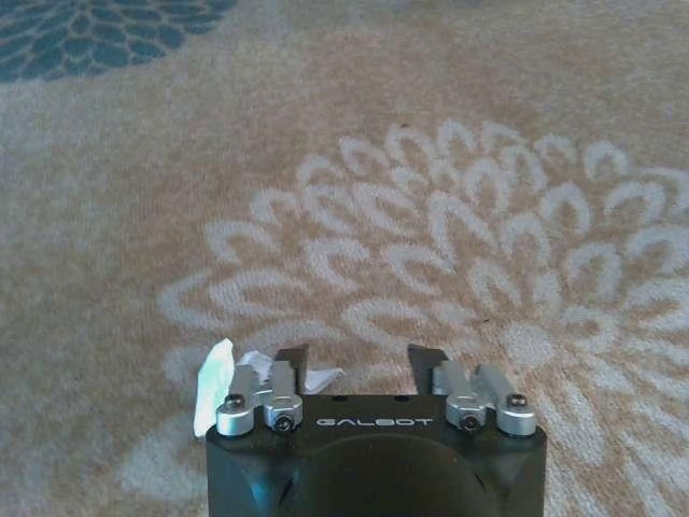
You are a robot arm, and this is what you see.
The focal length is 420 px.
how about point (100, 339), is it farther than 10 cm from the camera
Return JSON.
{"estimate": true}
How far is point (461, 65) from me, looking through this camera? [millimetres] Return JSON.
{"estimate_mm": 443}
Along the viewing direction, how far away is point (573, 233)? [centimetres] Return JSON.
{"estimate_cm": 30.8}
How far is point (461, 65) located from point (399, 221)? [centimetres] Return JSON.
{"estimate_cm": 23.6}
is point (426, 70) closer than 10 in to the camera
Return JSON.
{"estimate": false}
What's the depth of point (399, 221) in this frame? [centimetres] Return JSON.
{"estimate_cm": 31.1}
